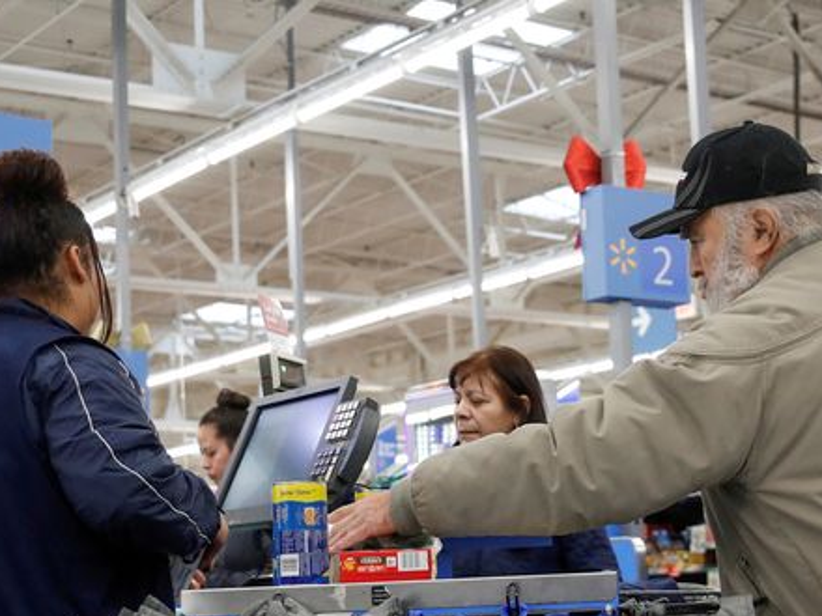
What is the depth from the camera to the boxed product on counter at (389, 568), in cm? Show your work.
Opposite edges: (330, 569), (435, 566)
Physical size across the view ≈ 14.6 cm
Size in the image = √((435 - 330)² + (569 - 566)²) = 105 px
Focal length ≈ 1510 px
Depth = focal length · physical size / size in the image = 1510 · 14.6 / 105 = 210.0 cm
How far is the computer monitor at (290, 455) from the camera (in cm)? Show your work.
Opposite edges: (354, 379), (231, 527)
Physical size across the view ≈ 38.7 cm
Size in the image = √((354 - 231)² + (527 - 379)²) = 192 px
Depth = focal length · physical size / size in the image = 1510 · 38.7 / 192 = 304.4 cm
